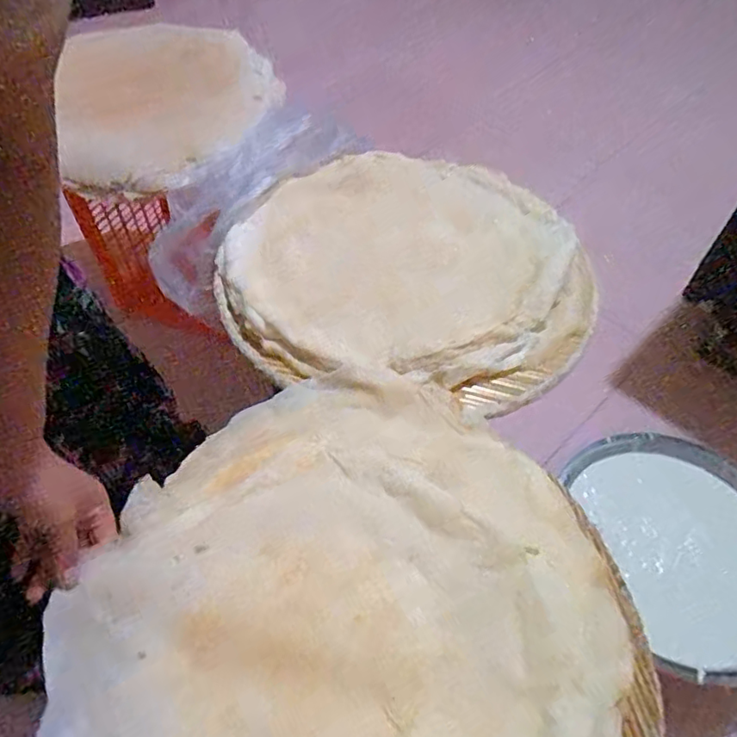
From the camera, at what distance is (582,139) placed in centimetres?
136.4

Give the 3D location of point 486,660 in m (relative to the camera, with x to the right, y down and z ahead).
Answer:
(0.097, 0.240, 0.461)

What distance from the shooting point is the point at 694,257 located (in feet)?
3.627

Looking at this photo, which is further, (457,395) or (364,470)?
(457,395)

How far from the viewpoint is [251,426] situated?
0.624 m

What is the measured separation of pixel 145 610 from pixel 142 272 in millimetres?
557

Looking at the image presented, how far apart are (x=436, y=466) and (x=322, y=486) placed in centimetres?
12.2

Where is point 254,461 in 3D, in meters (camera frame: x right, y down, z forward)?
(-0.118, 0.096, 0.579)

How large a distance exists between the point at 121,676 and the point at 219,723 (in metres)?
0.086

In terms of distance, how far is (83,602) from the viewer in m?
0.457

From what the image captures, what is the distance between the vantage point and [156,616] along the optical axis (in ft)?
1.548

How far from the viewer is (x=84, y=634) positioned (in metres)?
0.449

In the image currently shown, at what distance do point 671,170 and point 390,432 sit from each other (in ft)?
2.942

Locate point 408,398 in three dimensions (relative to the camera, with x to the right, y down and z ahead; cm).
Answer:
(4.6, 3.4, 64.9)

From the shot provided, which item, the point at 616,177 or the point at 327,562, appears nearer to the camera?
the point at 327,562

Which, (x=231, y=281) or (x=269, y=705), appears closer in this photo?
(x=269, y=705)

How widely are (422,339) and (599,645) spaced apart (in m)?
0.375

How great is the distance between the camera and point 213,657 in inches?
18.42

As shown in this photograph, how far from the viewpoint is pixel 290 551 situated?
51.9cm

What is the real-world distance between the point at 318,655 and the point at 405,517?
5.79 inches

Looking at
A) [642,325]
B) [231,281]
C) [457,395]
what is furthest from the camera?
[642,325]

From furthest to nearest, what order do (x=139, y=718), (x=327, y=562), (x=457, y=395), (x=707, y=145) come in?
1. (x=707, y=145)
2. (x=457, y=395)
3. (x=327, y=562)
4. (x=139, y=718)

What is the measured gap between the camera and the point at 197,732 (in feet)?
1.439
